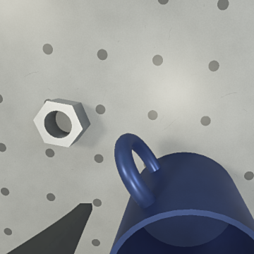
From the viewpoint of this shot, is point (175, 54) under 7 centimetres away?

no

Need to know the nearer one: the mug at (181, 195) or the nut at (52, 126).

It looks like the mug is nearer.

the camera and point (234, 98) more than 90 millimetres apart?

yes

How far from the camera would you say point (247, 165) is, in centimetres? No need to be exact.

The camera is 17 centimetres from point (247, 165).

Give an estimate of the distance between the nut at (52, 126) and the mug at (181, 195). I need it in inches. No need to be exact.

Estimated: 5 inches.

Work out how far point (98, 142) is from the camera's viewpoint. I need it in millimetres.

That's 192 millimetres.

